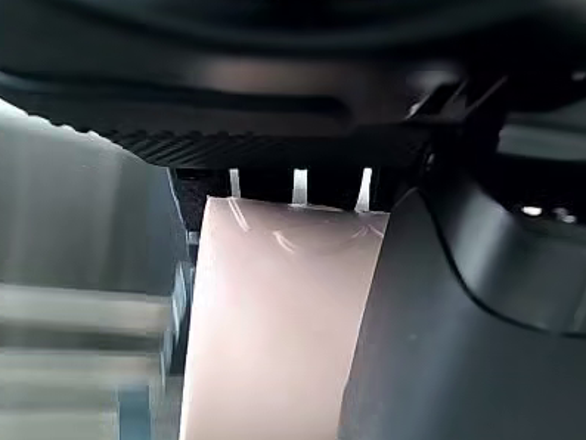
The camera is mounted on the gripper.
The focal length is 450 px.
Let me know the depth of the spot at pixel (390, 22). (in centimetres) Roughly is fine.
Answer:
5
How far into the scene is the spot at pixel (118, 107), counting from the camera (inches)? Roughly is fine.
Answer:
2
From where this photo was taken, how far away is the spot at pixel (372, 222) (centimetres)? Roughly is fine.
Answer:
9
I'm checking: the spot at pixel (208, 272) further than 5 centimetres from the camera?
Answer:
yes
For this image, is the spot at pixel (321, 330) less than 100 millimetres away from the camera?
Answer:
yes
